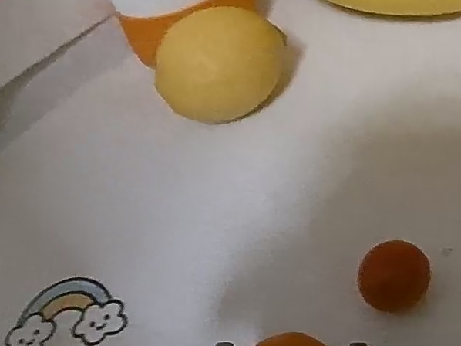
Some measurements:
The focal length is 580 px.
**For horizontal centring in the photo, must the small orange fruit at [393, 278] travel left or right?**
left

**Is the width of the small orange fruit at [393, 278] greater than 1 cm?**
yes

